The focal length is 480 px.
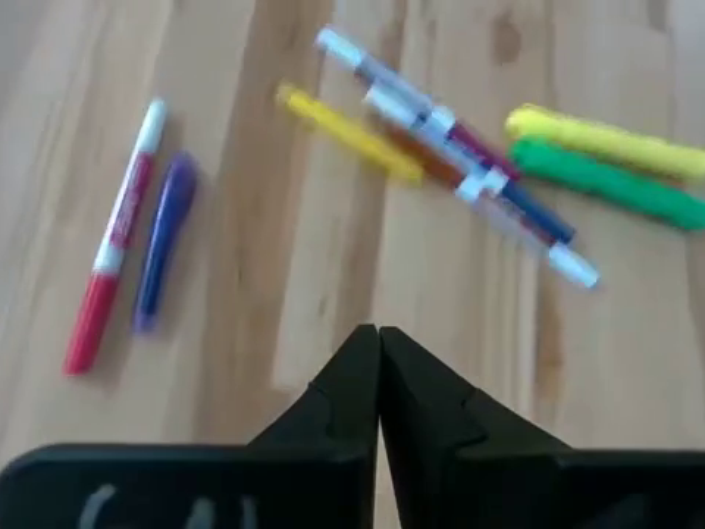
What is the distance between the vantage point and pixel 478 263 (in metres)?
0.255

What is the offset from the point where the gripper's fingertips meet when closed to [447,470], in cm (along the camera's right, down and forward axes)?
(0.5, 0.6, -4.8)

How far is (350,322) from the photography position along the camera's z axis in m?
0.235

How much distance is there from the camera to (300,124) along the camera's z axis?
0.255m

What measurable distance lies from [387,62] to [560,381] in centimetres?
19.9

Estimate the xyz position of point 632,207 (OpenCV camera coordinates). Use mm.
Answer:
(160, -32, 275)

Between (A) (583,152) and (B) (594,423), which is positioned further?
(A) (583,152)

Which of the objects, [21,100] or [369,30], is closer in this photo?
[21,100]

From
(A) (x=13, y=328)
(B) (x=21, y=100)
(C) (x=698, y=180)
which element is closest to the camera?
(A) (x=13, y=328)

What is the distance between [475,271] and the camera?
0.831ft

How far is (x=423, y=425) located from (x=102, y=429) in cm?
18.6

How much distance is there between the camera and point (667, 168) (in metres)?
0.278

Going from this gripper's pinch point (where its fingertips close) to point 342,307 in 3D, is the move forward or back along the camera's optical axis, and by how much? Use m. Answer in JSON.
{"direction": "forward", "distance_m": 0.126}

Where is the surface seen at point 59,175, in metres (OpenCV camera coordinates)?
(-0.142, -0.043, 0.225)

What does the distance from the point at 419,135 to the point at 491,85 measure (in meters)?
0.064

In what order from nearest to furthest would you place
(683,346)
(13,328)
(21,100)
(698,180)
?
1. (13,328)
2. (21,100)
3. (683,346)
4. (698,180)

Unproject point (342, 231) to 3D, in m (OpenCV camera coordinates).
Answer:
(-0.005, -0.017, 0.245)

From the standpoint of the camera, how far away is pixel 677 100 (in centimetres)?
30.8

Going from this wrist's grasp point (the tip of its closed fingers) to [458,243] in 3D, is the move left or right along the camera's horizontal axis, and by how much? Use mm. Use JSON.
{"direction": "right", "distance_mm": 49}

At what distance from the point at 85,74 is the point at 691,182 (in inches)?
13.82

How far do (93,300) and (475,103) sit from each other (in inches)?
8.96

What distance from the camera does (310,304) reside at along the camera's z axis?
0.765ft

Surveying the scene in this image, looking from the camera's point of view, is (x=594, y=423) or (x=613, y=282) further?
(x=613, y=282)

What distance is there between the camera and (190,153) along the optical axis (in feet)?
0.788

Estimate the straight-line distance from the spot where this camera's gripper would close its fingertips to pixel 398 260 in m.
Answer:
0.140

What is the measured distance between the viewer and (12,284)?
210mm

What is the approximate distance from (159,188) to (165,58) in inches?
2.97
